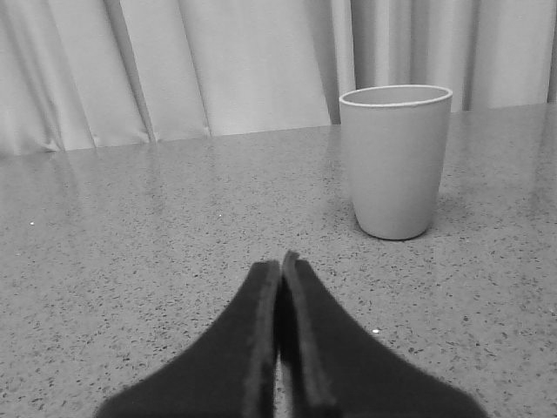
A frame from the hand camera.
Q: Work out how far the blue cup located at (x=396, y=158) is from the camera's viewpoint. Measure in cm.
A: 28.7 centimeters
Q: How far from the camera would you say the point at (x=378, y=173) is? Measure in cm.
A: 29.7 centimeters
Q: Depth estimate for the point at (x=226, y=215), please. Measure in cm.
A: 39.3 centimeters
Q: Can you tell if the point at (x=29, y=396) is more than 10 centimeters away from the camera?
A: yes
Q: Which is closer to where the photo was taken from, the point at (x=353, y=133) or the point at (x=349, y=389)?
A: the point at (x=349, y=389)
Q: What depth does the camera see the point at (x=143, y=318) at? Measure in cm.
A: 26.2 centimeters
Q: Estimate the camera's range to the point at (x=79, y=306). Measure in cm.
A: 28.0 centimeters
